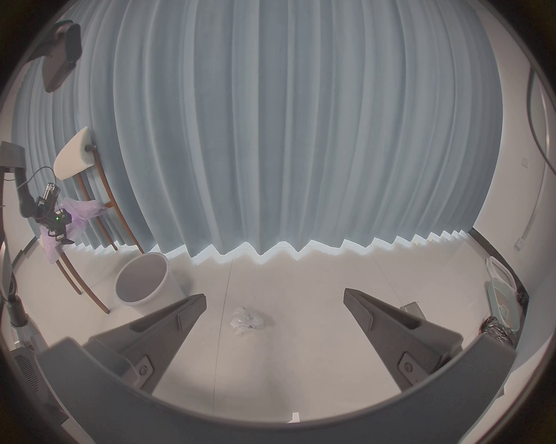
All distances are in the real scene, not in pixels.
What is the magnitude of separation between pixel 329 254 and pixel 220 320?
63.2 cm

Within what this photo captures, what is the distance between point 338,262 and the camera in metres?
0.759

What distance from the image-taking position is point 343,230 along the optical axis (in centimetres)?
74.2

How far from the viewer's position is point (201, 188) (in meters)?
0.539

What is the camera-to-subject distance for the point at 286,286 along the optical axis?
0.650m

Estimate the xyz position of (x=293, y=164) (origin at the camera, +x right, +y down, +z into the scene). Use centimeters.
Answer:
(6.3, -23.1, 56.1)

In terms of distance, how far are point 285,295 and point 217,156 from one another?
62.9 cm

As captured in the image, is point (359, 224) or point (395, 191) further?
point (359, 224)

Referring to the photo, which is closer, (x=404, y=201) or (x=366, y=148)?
(x=366, y=148)

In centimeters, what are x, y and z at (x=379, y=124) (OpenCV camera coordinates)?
(38.7, -37.7, 43.7)

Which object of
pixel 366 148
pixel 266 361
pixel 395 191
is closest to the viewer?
pixel 266 361

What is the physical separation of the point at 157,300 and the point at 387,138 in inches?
39.26

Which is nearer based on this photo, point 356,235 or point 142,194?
point 142,194

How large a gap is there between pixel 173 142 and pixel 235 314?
69.3cm

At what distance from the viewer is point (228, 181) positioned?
58.9 centimetres

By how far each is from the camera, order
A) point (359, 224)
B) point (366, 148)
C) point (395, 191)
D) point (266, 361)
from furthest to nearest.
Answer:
1. point (359, 224)
2. point (395, 191)
3. point (366, 148)
4. point (266, 361)

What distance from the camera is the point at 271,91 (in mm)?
395

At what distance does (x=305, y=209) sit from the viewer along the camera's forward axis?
639mm

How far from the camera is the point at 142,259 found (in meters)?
0.449

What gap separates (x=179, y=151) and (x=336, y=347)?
0.952 m

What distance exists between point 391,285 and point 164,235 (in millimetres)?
1221

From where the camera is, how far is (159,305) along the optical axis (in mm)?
359

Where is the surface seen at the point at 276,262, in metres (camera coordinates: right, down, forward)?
(-0.003, 0.203, 0.764)
